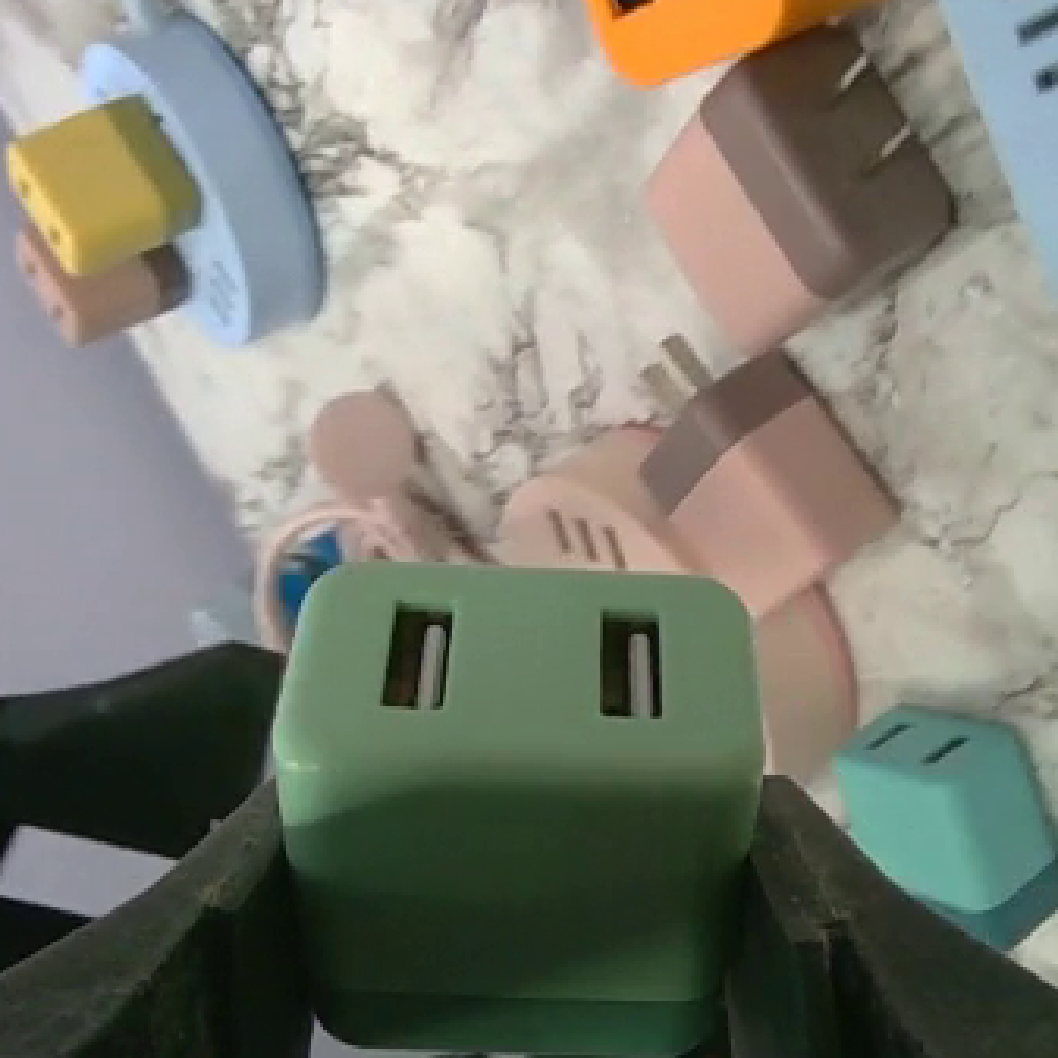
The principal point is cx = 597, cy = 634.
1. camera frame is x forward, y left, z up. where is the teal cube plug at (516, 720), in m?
(0.110, 0.007, -0.007)
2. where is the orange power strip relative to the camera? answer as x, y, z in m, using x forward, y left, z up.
(0.220, -0.012, 0.098)
